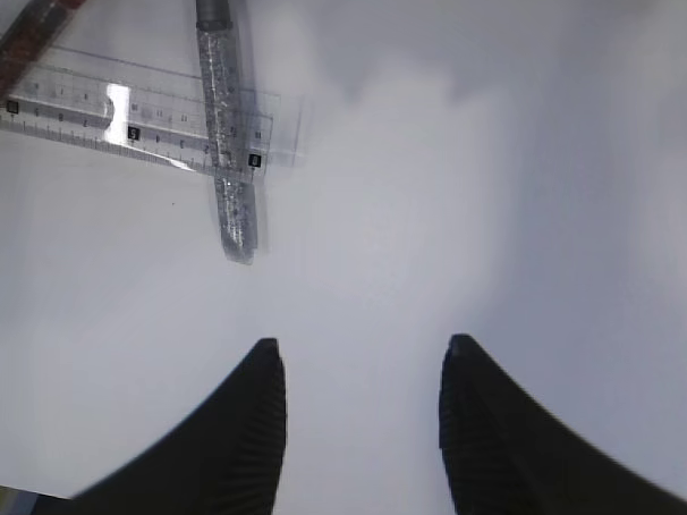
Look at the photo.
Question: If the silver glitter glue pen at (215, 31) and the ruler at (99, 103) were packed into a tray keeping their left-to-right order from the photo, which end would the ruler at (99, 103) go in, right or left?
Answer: left

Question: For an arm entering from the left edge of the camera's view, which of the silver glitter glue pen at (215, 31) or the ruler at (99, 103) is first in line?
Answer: the ruler

